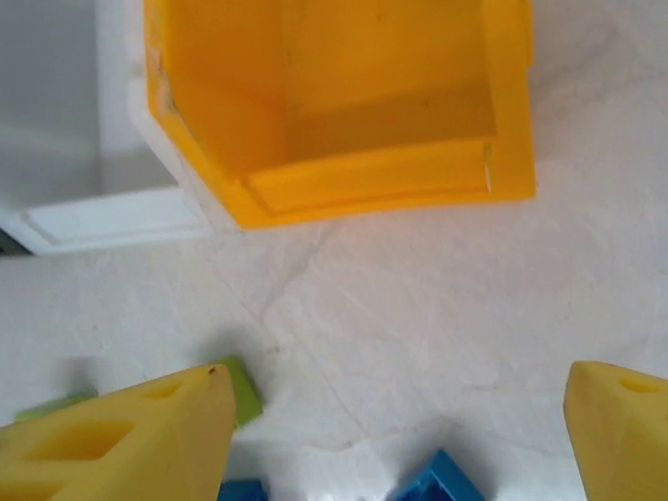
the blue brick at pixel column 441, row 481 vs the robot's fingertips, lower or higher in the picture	Lower.
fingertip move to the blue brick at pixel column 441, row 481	Right by 0.7 in / down by 4.0 in / forward by 2.0 in.
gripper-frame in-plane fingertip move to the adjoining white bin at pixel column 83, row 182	Left by 6.3 in / down by 1.1 in.
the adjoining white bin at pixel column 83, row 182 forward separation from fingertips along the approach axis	6.3 in.
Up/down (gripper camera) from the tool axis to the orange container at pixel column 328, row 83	Up.
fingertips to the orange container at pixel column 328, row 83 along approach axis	6.2 in.
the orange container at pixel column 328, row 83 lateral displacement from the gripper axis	Left by 1.2 in.
